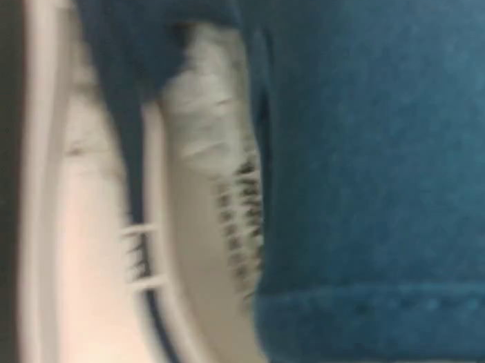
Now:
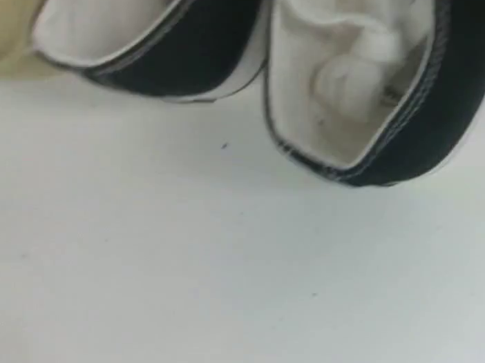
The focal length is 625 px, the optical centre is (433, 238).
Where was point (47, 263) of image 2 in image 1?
out of view
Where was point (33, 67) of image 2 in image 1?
out of view
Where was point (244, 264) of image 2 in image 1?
out of view
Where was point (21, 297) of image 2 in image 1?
out of view
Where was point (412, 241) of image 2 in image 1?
out of view
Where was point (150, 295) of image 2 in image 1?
out of view
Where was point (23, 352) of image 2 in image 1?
out of view
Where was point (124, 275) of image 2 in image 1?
out of view
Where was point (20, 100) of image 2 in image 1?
out of view
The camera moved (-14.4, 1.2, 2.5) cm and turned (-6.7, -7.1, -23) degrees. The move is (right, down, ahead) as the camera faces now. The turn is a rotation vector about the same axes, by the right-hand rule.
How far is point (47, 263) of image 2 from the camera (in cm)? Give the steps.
Match in image 1: out of view, so can't triangulate
Estimated depth ≈ 30.9 cm
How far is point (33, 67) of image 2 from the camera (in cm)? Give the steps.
Match in image 1: out of view, so can't triangulate
Estimated depth ≈ 26.2 cm
